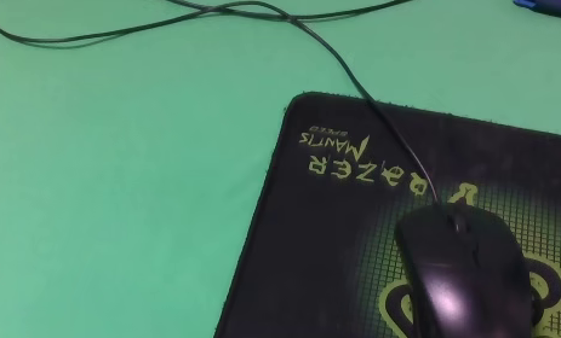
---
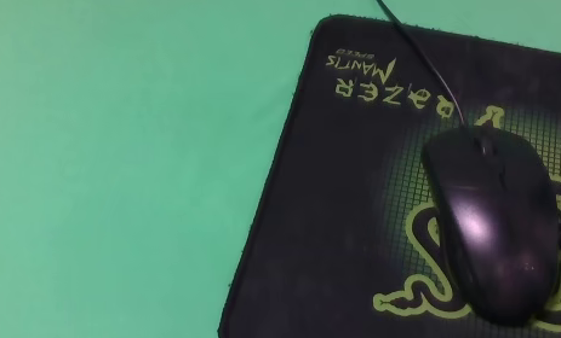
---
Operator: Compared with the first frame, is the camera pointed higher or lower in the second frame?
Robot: lower
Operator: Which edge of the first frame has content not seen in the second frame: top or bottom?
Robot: top
